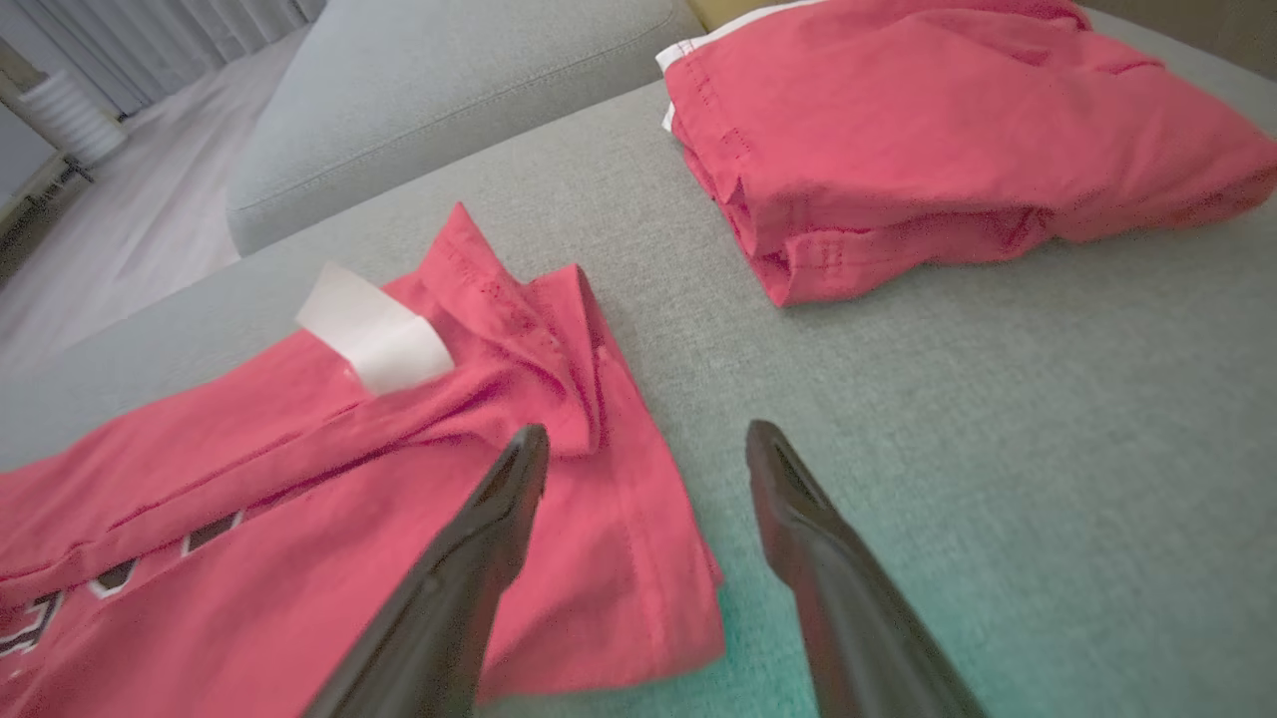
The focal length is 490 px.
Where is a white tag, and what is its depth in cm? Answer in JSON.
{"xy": [361, 322], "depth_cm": 15.7}
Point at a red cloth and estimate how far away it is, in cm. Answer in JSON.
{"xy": [219, 639], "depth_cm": 13.7}
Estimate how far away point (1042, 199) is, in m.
0.13
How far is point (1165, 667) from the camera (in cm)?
9.7
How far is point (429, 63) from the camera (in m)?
0.49
